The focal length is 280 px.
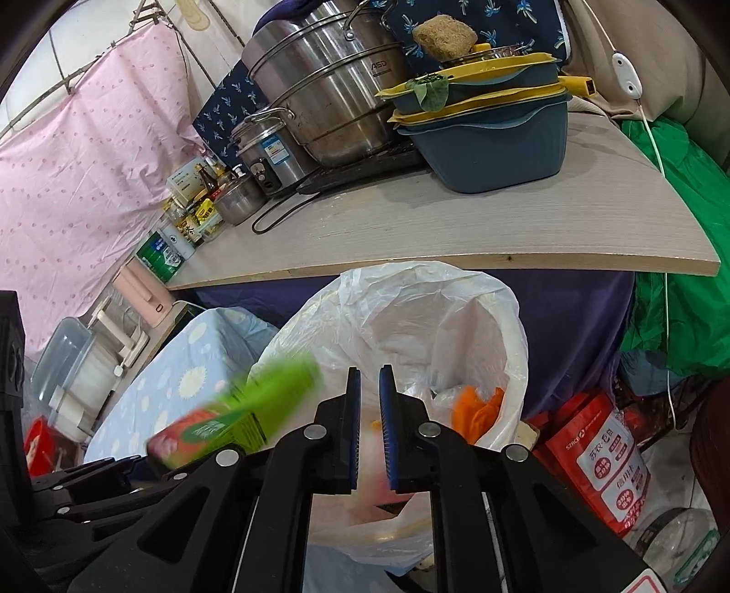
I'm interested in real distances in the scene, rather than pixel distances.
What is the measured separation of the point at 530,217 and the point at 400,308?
0.523 feet

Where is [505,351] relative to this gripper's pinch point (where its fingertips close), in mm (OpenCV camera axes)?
(84, -9, 30)

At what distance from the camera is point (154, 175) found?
2.890ft

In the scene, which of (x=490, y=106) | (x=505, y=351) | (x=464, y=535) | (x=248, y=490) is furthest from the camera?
(x=490, y=106)

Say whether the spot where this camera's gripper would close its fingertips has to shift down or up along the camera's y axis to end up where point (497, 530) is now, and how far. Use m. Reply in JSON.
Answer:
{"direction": "down", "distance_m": 0.019}

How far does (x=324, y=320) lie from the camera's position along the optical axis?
0.993 ft

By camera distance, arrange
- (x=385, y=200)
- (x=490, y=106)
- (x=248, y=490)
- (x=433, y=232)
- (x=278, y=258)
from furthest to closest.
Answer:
(x=278, y=258) → (x=385, y=200) → (x=433, y=232) → (x=490, y=106) → (x=248, y=490)

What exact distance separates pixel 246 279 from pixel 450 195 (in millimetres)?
348

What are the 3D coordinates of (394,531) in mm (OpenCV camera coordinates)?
(15, 122, 117)

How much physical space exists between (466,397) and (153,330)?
1.006 m

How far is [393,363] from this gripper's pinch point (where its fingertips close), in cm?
23.3

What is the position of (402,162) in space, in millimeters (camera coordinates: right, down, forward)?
(54, -221, 391)

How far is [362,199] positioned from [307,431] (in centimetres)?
40.7

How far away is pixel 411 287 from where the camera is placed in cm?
26.0

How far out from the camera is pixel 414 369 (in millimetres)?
356

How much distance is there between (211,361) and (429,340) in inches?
12.59

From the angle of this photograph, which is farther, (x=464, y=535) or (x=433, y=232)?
(x=433, y=232)

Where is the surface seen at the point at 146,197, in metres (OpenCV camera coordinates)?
(-0.942, -0.466, 0.869)

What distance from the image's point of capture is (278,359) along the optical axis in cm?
28.1

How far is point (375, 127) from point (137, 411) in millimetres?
678

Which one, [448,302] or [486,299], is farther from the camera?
[448,302]

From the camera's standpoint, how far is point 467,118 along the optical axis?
203 mm

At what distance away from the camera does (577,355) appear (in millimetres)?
381

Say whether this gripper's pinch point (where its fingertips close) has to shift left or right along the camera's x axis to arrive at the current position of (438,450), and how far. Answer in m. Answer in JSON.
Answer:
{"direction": "right", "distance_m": 0.018}

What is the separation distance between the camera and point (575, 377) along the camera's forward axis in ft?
1.417

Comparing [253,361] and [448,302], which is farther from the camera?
[253,361]

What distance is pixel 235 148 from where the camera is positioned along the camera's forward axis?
39.74 inches
